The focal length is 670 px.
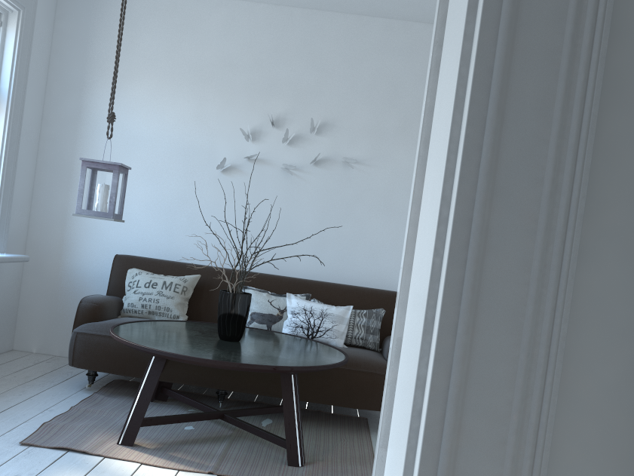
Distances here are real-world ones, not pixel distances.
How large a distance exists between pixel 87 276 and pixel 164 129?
4.09ft

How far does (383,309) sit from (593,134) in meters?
3.73

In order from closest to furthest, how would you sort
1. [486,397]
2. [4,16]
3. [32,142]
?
1. [486,397]
2. [4,16]
3. [32,142]

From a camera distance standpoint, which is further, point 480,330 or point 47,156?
point 47,156

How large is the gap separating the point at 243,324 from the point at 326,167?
1727 mm

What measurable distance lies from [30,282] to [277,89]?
2.36m

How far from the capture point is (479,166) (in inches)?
36.7

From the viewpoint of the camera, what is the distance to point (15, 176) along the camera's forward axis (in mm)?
4574

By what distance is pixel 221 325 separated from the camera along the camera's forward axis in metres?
3.62

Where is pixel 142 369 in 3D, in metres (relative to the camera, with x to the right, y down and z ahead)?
(-1.05, 0.79, 3.98)

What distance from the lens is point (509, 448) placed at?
3.01 feet

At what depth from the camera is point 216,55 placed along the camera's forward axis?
16.4ft

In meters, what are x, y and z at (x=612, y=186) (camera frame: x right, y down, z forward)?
(0.43, -0.07, 0.98)

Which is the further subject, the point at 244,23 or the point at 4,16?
the point at 244,23

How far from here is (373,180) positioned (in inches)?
195

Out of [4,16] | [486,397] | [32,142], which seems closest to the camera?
[486,397]

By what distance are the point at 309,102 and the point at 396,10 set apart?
0.89 m

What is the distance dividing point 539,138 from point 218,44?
14.4 feet

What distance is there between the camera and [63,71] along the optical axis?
198 inches

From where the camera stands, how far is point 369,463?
3419 millimetres

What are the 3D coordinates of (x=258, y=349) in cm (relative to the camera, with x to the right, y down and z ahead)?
(-31, 59, 350)

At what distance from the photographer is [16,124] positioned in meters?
4.51

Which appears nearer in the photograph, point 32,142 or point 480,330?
point 480,330
